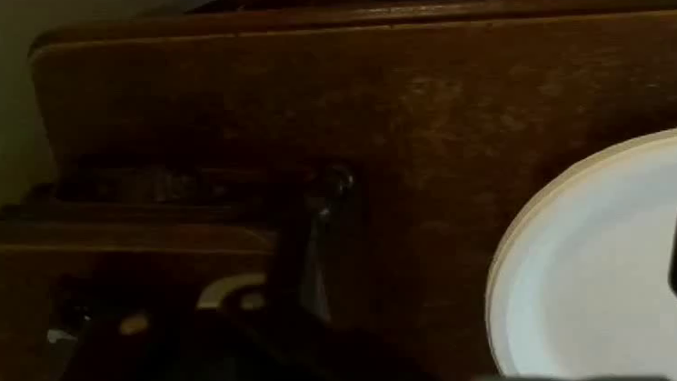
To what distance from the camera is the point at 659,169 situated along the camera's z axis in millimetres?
361

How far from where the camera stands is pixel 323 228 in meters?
0.38

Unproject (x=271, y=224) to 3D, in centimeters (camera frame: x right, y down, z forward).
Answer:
(-3.5, 1.8, 35.9)

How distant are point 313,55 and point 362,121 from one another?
52 millimetres

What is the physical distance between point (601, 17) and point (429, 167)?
13.9 centimetres

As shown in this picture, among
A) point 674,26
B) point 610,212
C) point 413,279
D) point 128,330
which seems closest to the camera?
point 128,330

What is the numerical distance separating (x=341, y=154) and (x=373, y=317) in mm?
132

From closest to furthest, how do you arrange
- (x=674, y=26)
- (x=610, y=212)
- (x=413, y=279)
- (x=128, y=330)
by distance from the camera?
(x=128, y=330)
(x=674, y=26)
(x=610, y=212)
(x=413, y=279)

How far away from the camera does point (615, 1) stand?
1.177 ft

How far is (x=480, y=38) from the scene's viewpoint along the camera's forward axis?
0.38 metres

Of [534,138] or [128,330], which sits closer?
[128,330]

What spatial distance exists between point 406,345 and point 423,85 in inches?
8.01

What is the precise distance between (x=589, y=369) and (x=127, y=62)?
0.38 m

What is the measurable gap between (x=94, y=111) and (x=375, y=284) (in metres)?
0.24

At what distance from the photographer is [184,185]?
45.2 cm

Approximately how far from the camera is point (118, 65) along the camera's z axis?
1.550ft

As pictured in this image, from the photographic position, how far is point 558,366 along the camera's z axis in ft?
1.46

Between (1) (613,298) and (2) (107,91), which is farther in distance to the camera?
(2) (107,91)

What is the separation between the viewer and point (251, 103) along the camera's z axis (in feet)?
1.48

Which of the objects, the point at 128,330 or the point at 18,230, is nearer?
the point at 128,330

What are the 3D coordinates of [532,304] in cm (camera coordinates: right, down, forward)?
(12.4, 7.2, 42.5)

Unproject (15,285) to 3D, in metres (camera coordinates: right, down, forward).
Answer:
(-0.187, 0.054, 0.403)

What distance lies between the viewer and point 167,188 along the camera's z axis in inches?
17.67
